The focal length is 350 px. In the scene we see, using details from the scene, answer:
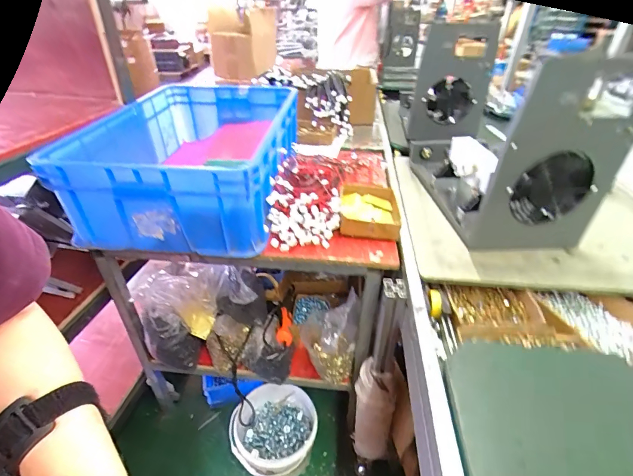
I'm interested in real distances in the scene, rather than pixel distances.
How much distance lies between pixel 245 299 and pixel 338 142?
25.98 inches

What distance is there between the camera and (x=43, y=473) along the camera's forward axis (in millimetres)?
229

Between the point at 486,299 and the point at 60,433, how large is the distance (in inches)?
26.69

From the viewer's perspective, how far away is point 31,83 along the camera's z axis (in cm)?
94.0

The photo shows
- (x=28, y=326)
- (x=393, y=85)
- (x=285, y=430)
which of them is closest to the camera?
(x=28, y=326)

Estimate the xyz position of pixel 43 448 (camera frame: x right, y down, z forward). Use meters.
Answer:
(-0.184, 0.142, 0.236)

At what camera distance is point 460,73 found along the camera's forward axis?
102.9 centimetres

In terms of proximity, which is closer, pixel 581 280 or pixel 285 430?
pixel 581 280

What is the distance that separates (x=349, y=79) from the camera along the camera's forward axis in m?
1.20

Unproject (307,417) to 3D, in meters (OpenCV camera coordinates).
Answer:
(-0.030, 0.580, 1.132)

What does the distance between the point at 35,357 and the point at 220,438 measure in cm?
107.3

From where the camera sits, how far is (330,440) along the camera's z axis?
1.15m

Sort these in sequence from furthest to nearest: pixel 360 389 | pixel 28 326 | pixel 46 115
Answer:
pixel 46 115 → pixel 360 389 → pixel 28 326

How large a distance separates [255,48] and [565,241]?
1178 mm

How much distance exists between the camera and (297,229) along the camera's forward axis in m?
0.76

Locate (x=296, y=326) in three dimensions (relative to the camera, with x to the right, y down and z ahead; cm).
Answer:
(-5.8, 25.5, 100.9)

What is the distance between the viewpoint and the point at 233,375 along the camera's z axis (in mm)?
1003

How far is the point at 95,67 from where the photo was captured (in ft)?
2.93

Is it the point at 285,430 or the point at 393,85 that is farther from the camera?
the point at 393,85

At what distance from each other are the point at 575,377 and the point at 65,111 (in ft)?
4.03

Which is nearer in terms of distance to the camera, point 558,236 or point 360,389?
point 558,236

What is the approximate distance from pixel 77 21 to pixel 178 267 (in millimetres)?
731

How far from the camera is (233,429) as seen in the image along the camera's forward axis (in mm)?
1082
